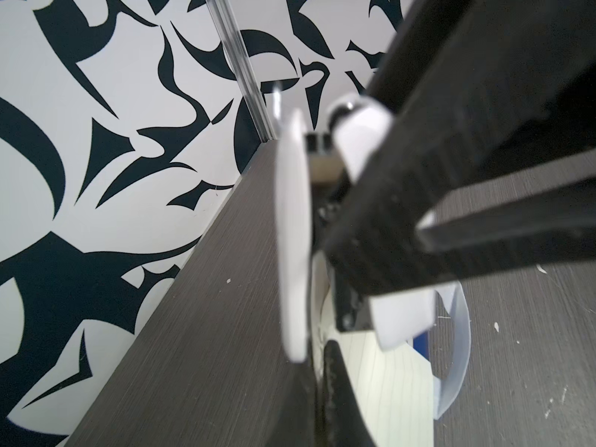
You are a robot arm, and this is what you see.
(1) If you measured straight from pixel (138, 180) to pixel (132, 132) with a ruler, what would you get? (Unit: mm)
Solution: 71mm
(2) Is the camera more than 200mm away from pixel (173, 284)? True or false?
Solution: True
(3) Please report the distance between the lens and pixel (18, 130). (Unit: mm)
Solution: 303mm
